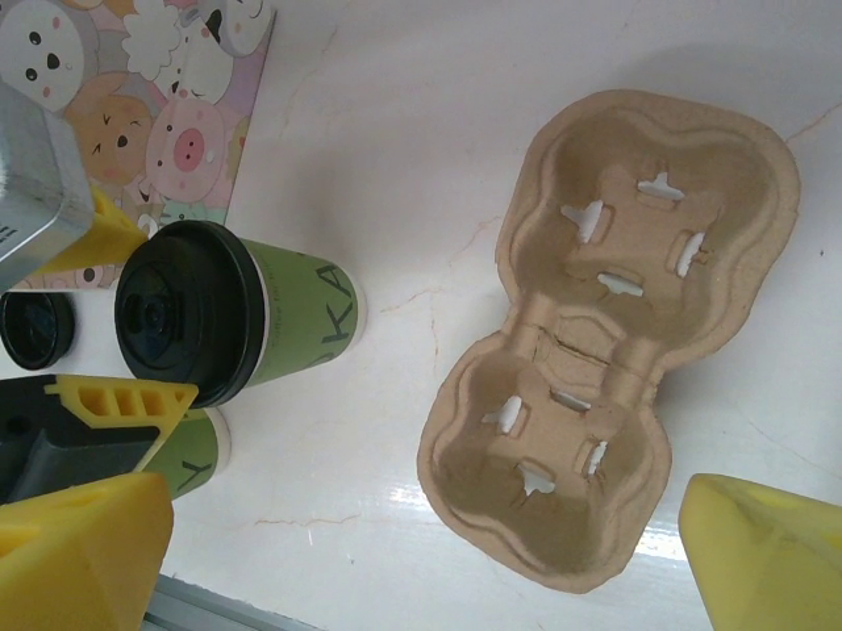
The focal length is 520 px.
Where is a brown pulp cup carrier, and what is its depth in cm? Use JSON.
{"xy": [629, 285], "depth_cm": 24.8}
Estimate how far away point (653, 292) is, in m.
0.243
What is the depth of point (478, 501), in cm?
25.5
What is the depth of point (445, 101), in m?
0.294
